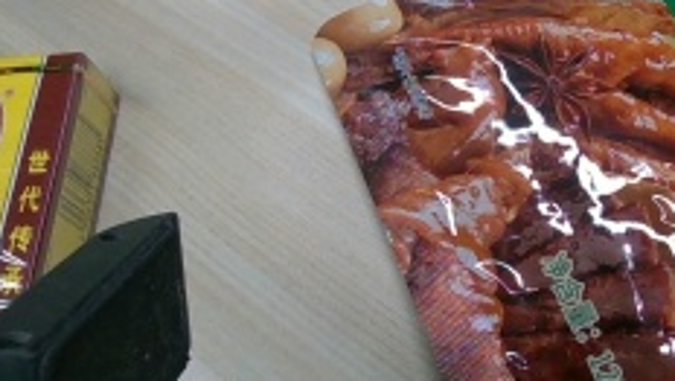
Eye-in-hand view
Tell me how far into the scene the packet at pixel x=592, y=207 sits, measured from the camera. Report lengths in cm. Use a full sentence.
The range from the camera to the packet at pixel x=592, y=207 is 16 cm.

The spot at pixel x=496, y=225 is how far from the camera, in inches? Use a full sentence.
The spot at pixel x=496, y=225 is at a depth of 6 in.

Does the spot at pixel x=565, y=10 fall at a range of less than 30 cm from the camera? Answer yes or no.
Yes

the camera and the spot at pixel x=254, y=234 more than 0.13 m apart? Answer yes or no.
Yes

